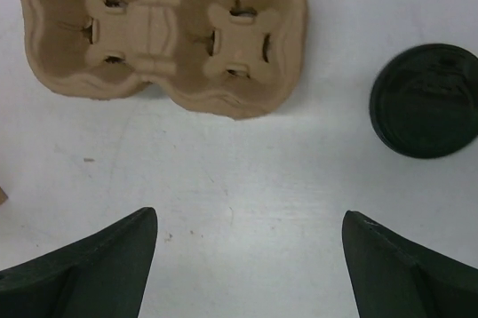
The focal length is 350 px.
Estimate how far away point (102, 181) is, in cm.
35.6
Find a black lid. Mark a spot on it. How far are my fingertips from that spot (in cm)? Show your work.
Where the fingertips would meet: pixel (248, 217), depth: about 14.9 cm
Black lid: pixel (431, 103), depth: about 26.5 cm
Forward = object depth - fingertip depth = 26.5 - 14.9 = 11.6 cm
Right of the fingertips: about 13.8 cm
Down from the fingertips: about -7.2 cm
Distance = sqrt(forward^2 + right^2 + down^2) = sqrt(11.6^2 + 13.8^2 + (-7.2)^2) = 19.4 cm
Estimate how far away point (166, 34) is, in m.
0.244
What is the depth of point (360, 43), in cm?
27.8
